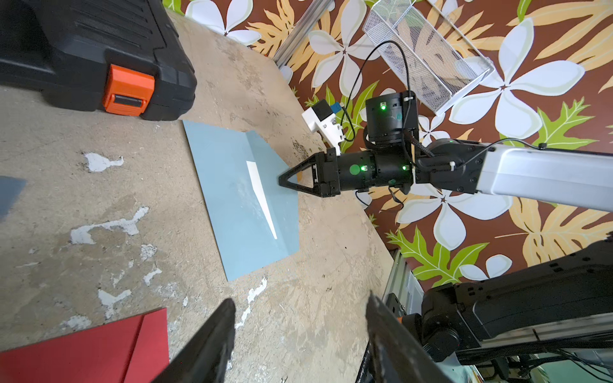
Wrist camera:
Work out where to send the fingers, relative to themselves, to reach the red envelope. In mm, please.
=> 141 left, 91 down and 31 forward
